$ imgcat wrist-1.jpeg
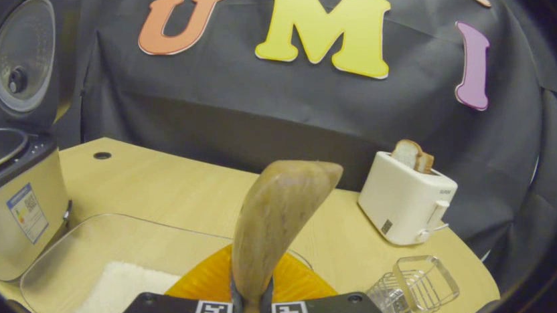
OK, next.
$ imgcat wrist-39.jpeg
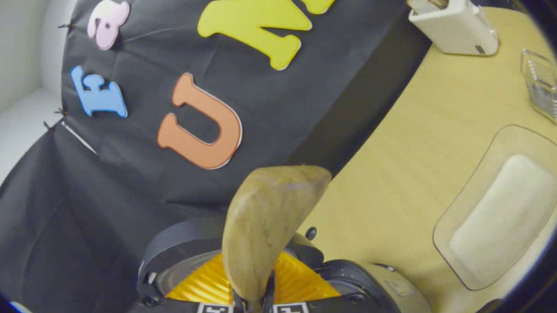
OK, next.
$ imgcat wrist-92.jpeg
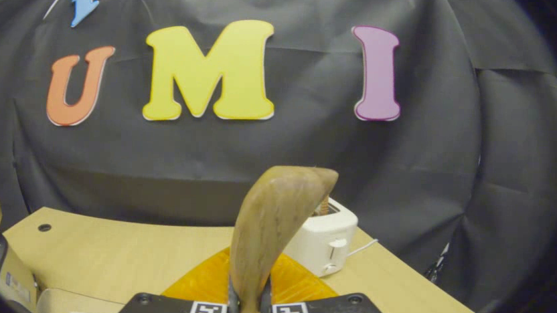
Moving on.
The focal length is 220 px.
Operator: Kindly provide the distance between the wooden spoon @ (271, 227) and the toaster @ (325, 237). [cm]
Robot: 30.8 cm
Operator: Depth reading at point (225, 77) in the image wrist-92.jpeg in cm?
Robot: 51.0 cm
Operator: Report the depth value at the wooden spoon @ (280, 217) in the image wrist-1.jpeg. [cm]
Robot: 7.7 cm
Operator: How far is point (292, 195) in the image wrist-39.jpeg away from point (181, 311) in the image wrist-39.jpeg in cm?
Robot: 6.6 cm
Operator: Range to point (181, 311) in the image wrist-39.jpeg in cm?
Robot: 5.4 cm
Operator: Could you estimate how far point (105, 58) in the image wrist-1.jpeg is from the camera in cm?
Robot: 58.7 cm
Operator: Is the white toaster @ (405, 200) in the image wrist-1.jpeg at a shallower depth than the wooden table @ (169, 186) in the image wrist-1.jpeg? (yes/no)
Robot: Yes
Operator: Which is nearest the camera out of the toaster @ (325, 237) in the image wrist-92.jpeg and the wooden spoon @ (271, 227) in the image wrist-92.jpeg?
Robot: The wooden spoon
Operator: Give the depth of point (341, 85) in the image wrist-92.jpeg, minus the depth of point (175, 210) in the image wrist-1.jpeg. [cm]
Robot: 17.5 cm
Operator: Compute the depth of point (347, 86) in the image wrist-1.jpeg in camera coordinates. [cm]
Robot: 51.4 cm
